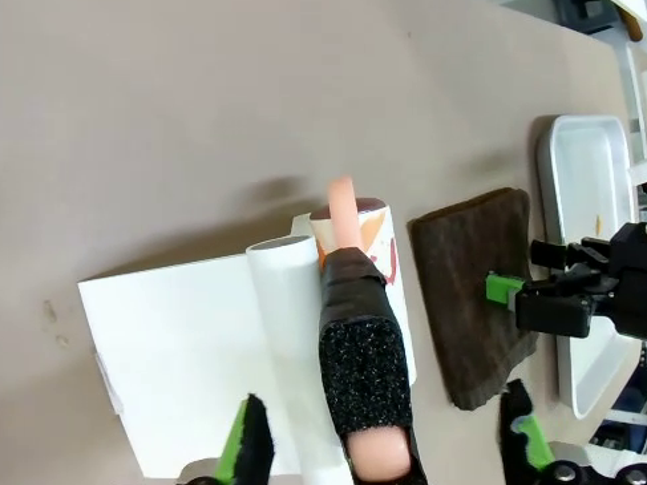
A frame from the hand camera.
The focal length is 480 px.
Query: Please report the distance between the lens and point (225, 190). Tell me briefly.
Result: 25.3 cm.
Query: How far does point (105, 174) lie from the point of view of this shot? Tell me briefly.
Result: It's 21.3 cm away.
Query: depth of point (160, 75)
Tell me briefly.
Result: Maybe 22.8 cm.
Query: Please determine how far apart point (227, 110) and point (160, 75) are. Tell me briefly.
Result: Around 4.2 cm, point to point.
